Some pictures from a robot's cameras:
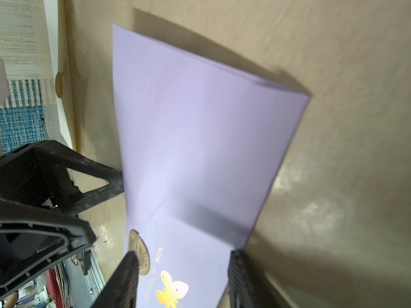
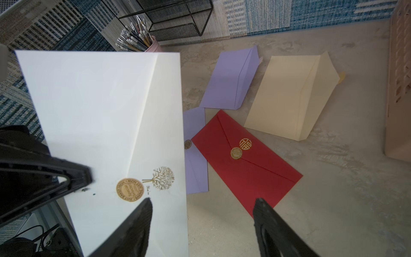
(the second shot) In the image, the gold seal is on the left.
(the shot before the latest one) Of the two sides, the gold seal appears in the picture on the left.
